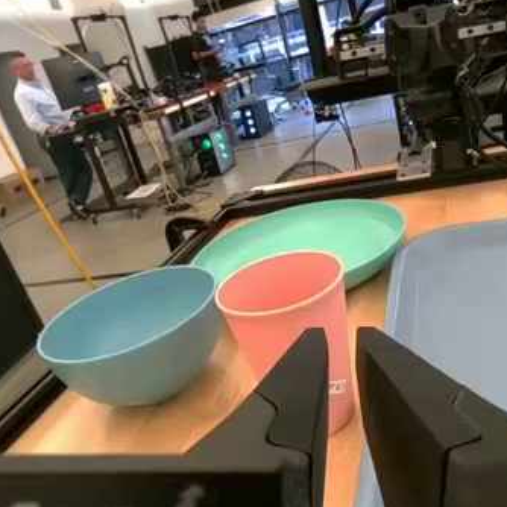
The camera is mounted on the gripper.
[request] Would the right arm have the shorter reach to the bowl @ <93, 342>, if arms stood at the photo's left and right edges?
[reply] No
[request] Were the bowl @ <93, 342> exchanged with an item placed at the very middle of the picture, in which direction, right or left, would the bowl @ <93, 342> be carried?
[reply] Right
